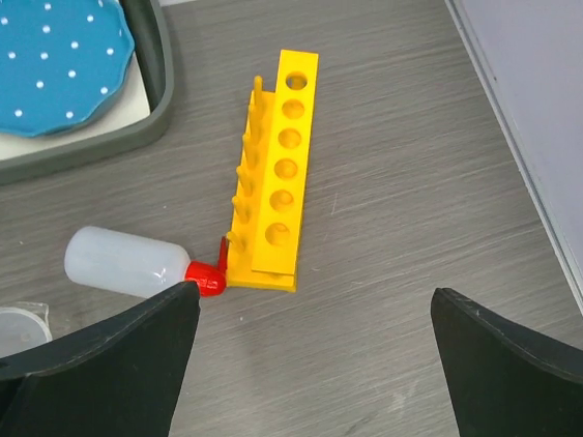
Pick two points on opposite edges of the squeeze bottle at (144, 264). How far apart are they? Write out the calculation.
Physical size: about 14.8 cm
Opposite edges: (64, 257), (224, 271)
Apparent size = sqrt((224 - 64)^2 + (271 - 257)^2) = 161 px
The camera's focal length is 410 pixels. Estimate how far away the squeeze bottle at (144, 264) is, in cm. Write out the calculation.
Distance = focal length * physical size / apparent size = 410 * 14.8 / 161 = 37.7 cm
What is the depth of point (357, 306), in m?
0.445
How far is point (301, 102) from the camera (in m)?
0.395
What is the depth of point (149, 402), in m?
0.108
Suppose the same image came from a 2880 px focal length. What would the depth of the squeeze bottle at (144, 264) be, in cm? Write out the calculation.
Distance = focal length * physical size / apparent size = 2880 * 14.8 / 161 = 264.7 cm
